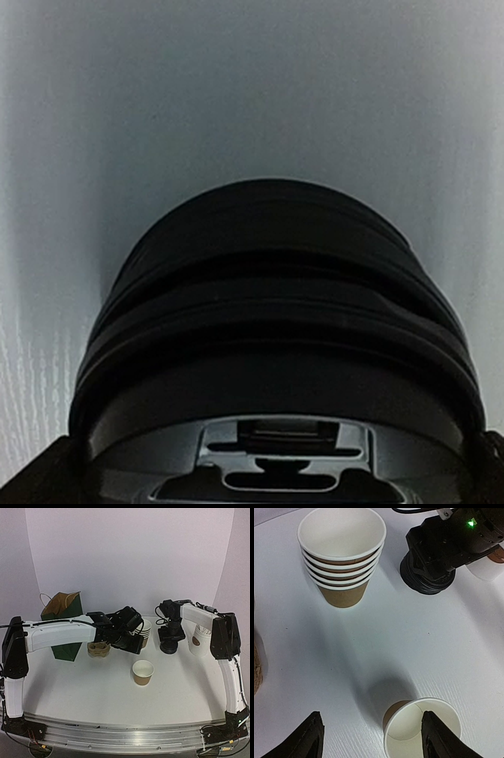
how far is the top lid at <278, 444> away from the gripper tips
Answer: 23 mm.
